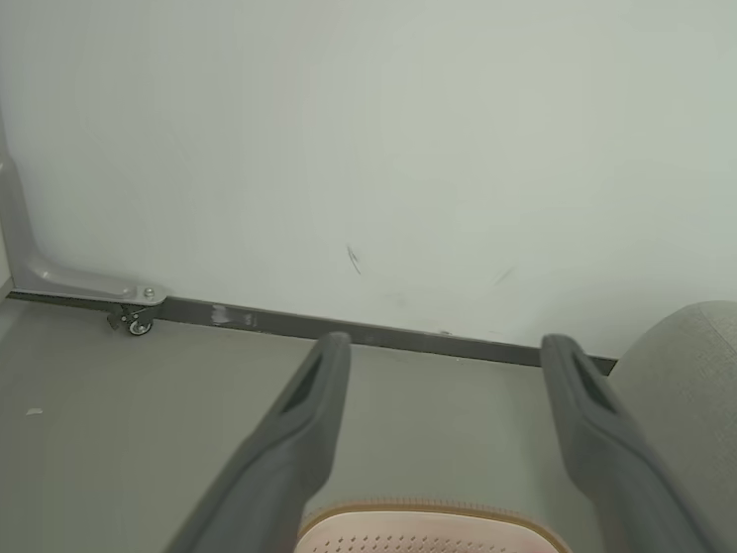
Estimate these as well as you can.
Prompt: What's the camera depth reading for the surface at (596,52)? Roughly is fine.
Response: 646 millimetres

Prompt: what depth is the surface at (408,303) at
Roughly is fine.
Response: 901 millimetres

Prompt: Which one's further back, the surface at (524,335) or the surface at (538,435)?
Response: the surface at (524,335)

